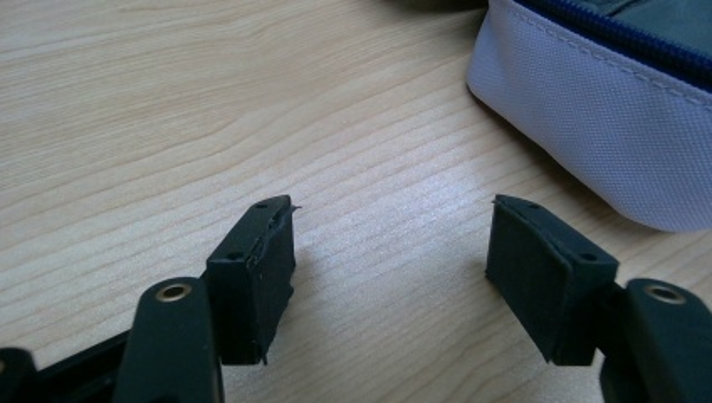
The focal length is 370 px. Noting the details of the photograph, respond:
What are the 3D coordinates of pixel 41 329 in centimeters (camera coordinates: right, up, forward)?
(-8.8, -3.6, 10.1)

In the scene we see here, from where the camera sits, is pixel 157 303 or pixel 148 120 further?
pixel 148 120

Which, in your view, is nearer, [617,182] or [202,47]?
[617,182]

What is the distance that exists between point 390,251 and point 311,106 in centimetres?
6.7

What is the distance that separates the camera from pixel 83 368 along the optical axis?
6.1cm

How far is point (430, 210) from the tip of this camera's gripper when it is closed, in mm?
16

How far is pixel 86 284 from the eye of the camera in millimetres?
107

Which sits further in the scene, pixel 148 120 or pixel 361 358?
pixel 148 120

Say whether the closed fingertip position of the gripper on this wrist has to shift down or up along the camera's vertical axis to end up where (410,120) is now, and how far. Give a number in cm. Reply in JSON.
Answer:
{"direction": "up", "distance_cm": 3.9}

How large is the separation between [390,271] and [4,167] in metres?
0.142

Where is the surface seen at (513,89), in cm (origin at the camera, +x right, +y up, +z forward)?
(5.3, 3.8, 12.4)

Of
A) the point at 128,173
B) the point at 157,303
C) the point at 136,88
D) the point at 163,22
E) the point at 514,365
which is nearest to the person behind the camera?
the point at 157,303

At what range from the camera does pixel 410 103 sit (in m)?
0.143

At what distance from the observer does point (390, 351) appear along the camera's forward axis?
97mm

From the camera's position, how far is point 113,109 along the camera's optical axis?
144 millimetres

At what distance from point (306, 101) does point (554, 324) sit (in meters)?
0.114

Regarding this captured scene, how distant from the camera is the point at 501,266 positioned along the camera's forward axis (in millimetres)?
86

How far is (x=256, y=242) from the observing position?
0.073 meters

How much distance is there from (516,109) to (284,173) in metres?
0.083

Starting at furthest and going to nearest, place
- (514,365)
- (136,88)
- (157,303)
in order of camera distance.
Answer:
1. (136,88)
2. (514,365)
3. (157,303)

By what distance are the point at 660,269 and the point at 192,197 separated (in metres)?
0.148

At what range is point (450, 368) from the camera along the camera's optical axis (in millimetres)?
94

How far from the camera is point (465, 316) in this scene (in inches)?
3.98

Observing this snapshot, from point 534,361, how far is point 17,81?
0.718ft

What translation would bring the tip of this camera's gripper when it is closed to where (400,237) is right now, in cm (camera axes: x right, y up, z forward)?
(0.4, -0.4, 0.1)

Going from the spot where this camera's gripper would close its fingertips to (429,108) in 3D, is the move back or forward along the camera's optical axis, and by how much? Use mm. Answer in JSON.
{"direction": "forward", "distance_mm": 28}

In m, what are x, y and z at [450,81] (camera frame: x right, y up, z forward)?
(0.039, 0.049, 0.149)
